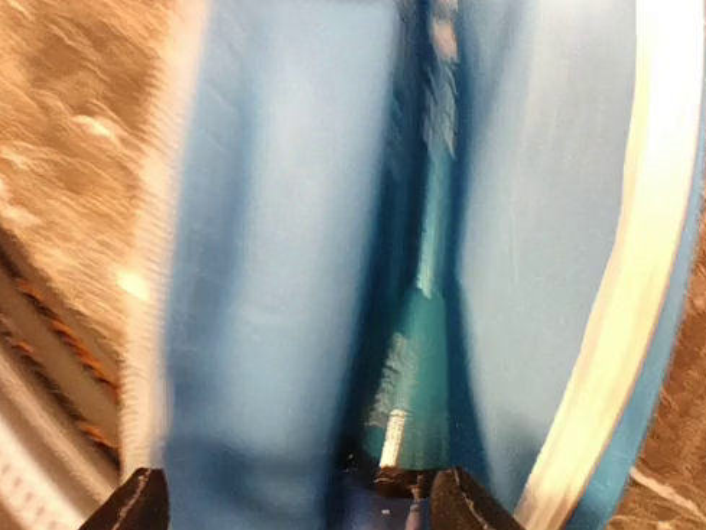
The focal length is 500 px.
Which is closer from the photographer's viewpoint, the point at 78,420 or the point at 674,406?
the point at 674,406

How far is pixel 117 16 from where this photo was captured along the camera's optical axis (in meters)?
0.248

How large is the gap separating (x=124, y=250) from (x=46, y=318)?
62 mm

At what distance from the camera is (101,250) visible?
230 mm

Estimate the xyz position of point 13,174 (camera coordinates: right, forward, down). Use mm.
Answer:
(-202, 243, -53)

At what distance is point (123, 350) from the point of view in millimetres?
222

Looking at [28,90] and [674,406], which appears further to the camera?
[28,90]

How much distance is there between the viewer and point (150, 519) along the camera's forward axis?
85 millimetres

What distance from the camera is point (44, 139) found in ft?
0.798

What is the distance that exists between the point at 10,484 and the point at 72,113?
0.221m

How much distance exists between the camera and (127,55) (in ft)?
0.797

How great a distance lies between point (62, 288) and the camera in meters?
0.230

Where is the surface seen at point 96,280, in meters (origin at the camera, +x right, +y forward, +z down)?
(-0.130, 0.228, 0.009)

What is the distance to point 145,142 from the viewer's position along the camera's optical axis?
234 mm

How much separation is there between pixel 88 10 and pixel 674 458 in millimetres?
410

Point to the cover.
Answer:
(269, 257)

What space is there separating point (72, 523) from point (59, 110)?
0.236m

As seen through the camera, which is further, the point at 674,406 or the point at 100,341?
the point at 100,341
